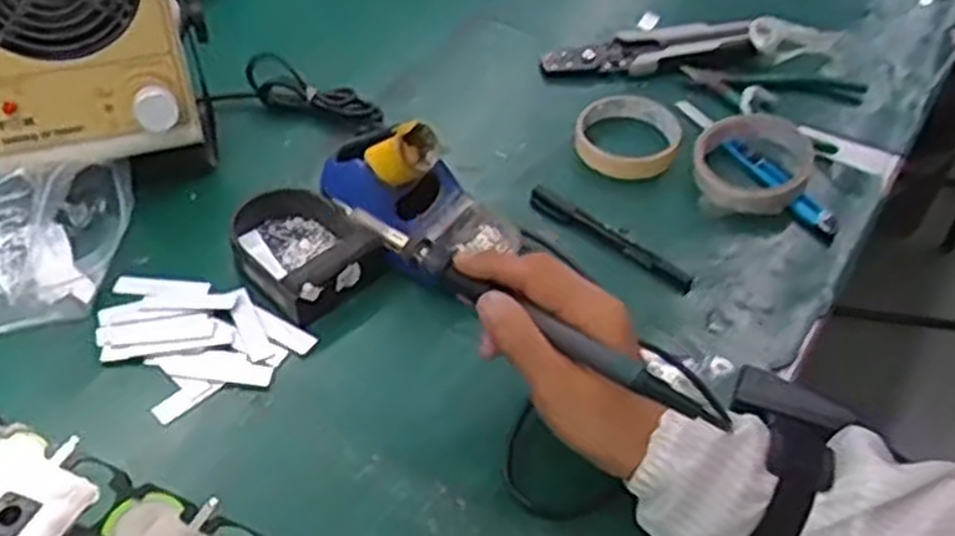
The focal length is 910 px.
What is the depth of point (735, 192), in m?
0.696
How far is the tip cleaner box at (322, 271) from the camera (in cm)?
63.7
